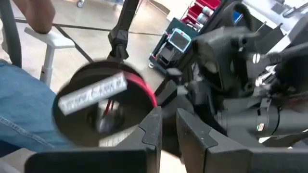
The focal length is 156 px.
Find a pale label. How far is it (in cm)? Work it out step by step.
Location: (97, 96)
Edge pixels: (59, 107), (126, 80)
Size in the image = √((126 − 59)² + (107 − 80)²) = 72 px
Physical size ≈ 4.4 cm
Distance = focal length × physical size ÷ size in the image = 156 × 4.4 ÷ 72 = 9.5 cm
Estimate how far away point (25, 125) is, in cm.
45.5
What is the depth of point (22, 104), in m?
0.474
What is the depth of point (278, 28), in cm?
329.2
